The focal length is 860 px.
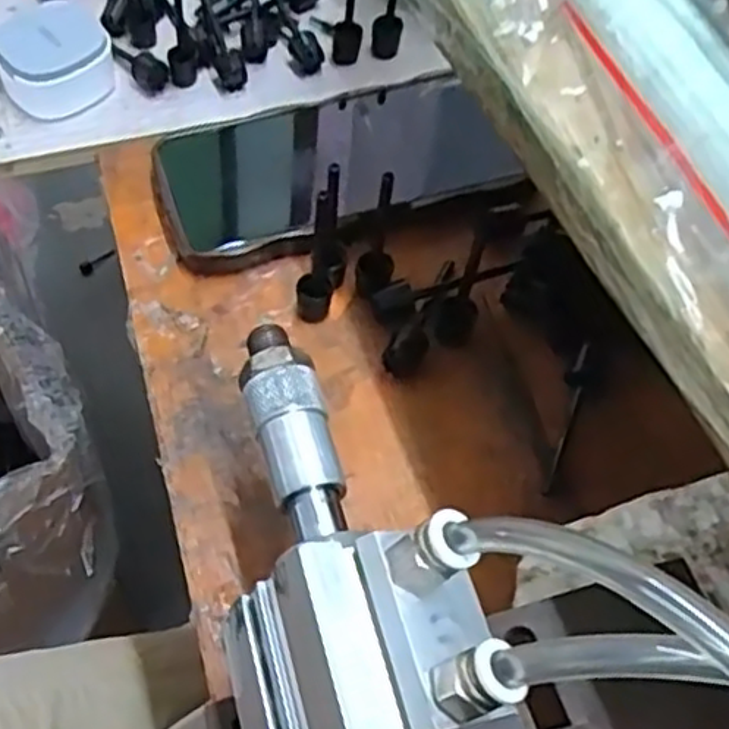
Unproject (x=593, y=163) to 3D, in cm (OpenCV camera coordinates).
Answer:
(5.3, -4.8, 23.0)

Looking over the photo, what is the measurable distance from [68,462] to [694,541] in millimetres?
451

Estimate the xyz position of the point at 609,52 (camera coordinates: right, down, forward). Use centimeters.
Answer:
(5.9, -7.7, 24.1)

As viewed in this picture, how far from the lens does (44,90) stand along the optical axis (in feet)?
1.349

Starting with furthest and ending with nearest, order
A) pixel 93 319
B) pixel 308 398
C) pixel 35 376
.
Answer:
pixel 93 319
pixel 35 376
pixel 308 398

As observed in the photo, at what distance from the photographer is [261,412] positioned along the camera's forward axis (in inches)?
10.25

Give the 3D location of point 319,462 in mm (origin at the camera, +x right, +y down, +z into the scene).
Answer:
(-14, 29, 250)

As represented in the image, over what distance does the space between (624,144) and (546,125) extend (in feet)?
0.068

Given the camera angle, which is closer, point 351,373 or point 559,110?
point 559,110

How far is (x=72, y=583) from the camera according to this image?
0.634 meters

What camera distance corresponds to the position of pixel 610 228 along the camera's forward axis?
0.222 m

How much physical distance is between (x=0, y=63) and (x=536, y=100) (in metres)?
0.293

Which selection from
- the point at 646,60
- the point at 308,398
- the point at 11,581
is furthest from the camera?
the point at 11,581

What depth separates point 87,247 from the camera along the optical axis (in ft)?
4.158

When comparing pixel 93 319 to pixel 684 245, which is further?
pixel 93 319

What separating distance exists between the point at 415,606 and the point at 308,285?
179mm

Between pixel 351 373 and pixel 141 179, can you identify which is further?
pixel 141 179

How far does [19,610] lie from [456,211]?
0.425 metres

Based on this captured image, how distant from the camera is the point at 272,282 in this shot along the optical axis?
375 millimetres

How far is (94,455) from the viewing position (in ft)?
2.055

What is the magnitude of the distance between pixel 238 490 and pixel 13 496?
33.2cm

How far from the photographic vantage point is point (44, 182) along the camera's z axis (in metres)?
1.297

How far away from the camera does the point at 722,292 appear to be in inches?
8.00
